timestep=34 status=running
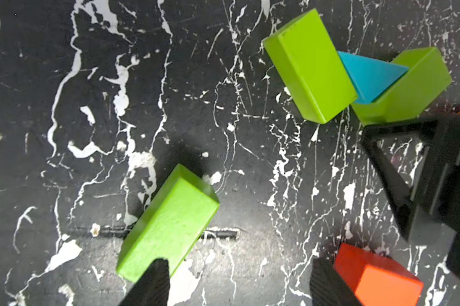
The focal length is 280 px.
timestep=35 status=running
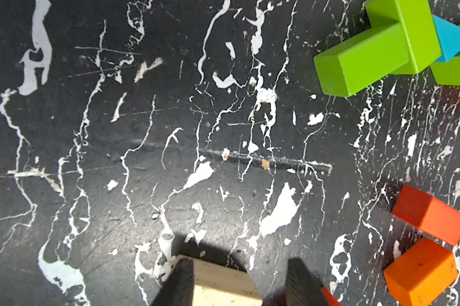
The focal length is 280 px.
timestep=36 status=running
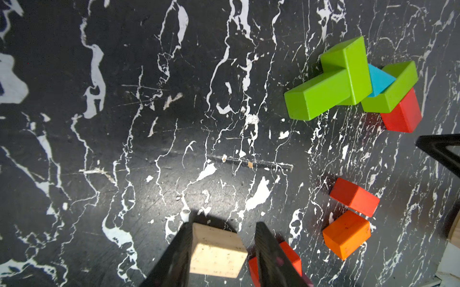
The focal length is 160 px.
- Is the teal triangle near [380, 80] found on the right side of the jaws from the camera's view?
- Yes.
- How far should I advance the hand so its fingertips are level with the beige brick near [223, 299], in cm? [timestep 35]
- Estimated 4.6cm.
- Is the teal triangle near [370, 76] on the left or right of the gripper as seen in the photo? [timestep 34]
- Right, that's it.
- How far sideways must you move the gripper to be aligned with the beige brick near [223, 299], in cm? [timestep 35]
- Just about 1.3cm to the left.
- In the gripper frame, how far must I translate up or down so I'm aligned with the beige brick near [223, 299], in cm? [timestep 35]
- Just 8.7cm down.
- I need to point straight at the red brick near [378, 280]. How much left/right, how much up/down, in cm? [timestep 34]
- The move is 9.6cm to the right and 9.5cm down.
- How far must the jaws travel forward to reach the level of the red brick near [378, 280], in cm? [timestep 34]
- The red brick near [378, 280] is 6.3cm ahead.
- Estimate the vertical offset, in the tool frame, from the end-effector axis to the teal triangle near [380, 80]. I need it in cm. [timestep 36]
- 6.3cm up in the tool frame.
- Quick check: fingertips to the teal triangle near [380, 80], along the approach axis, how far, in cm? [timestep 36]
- About 13.1cm.
